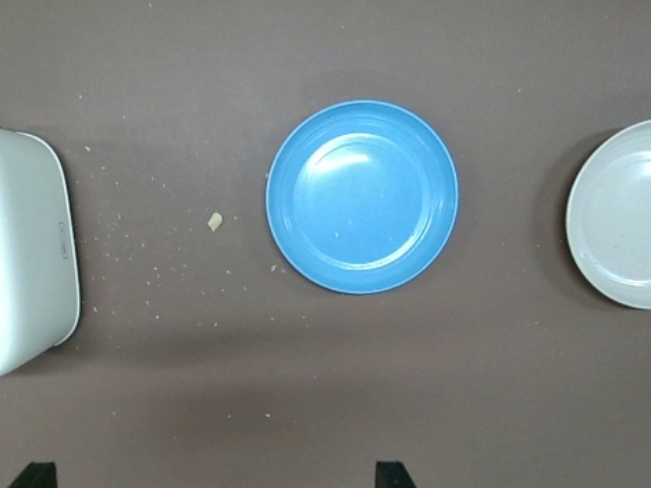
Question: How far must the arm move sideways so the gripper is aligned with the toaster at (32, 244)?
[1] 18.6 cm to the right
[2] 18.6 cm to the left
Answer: 2

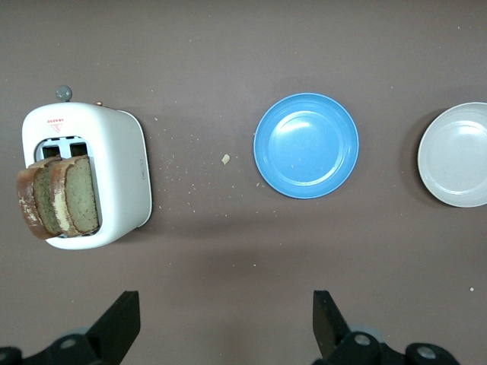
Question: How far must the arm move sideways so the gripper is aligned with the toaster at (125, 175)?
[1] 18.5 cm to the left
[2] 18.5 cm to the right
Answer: 1

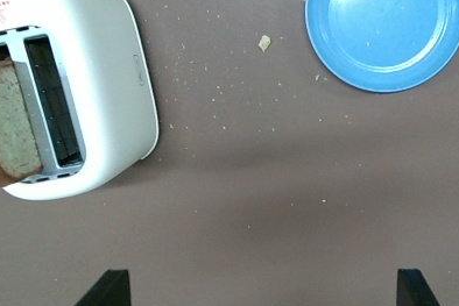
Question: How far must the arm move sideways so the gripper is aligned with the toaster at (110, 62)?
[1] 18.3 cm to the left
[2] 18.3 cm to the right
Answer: 1

